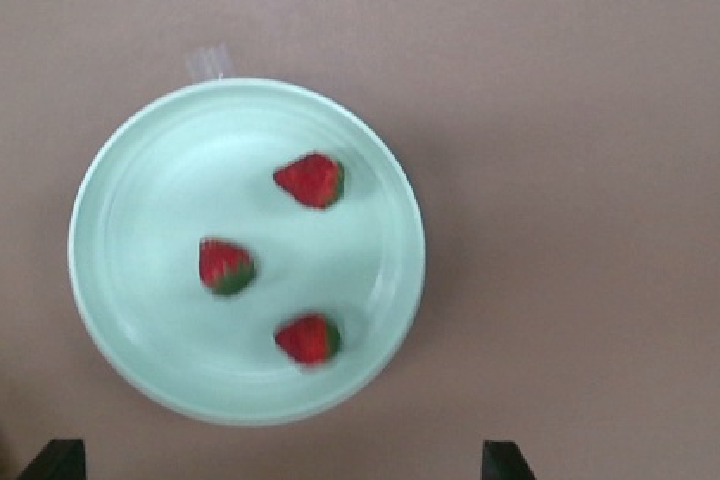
If claim one is that the plate located at (182, 173) is narrower than the small red strawberry located at (313, 178) and claim two is that the plate located at (182, 173) is wider than the small red strawberry located at (313, 178), which is accurate, claim two or claim one? claim two
If a claw at its widest opening fit the plate located at (182, 173) with no room to spare, could it pick up the small red strawberry located at (313, 178)? yes
